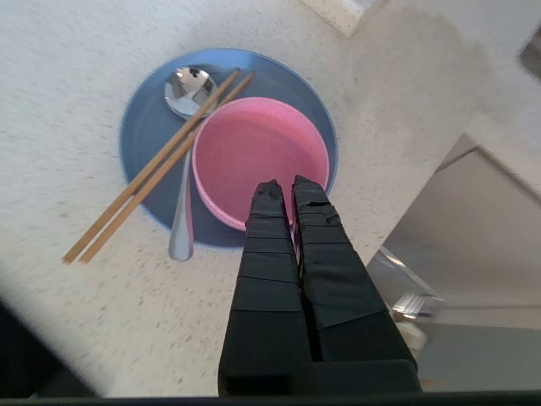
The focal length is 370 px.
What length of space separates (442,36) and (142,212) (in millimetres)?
391

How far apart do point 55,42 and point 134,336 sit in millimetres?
296

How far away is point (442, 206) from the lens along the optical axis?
59.9cm

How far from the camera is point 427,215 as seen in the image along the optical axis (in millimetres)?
645

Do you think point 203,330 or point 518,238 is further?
point 518,238

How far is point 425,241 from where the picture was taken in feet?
2.362

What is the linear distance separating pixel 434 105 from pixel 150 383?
0.395 meters

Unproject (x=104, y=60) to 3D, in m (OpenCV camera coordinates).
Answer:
(-0.167, -0.143, 0.362)

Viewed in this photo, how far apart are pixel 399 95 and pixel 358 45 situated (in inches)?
2.79

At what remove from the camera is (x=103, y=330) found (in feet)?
0.959

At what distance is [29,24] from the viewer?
0.357 metres

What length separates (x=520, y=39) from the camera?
461 mm

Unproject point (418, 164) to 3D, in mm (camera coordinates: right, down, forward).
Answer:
(156, -41, 394)

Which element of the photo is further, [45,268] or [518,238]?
[518,238]

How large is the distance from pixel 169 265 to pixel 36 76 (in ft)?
0.742

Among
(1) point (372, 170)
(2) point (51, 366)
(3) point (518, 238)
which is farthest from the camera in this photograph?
(3) point (518, 238)

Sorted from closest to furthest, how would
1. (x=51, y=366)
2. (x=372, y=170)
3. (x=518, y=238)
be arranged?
(x=51, y=366) < (x=372, y=170) < (x=518, y=238)

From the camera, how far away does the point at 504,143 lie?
1.376 feet

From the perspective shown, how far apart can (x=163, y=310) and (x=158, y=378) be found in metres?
0.053

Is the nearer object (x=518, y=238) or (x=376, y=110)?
(x=376, y=110)

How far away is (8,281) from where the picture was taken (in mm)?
290

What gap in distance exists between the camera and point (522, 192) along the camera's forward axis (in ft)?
1.554

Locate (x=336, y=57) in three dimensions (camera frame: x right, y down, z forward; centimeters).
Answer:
(7.1, -15.7, 40.1)
